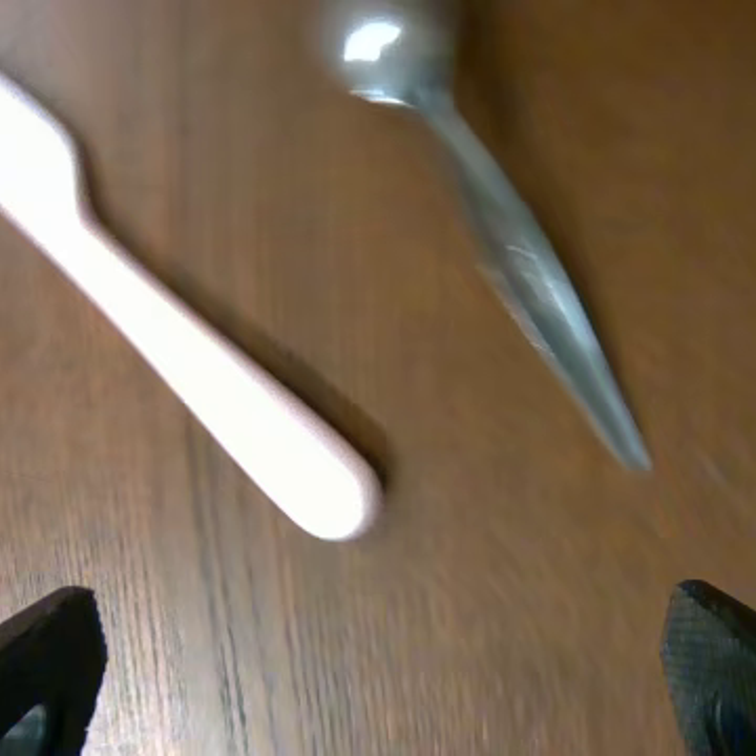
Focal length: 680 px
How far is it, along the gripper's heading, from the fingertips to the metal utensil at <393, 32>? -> 9.2 centimetres
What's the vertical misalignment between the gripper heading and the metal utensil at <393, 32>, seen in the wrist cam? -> 7.5 centimetres up
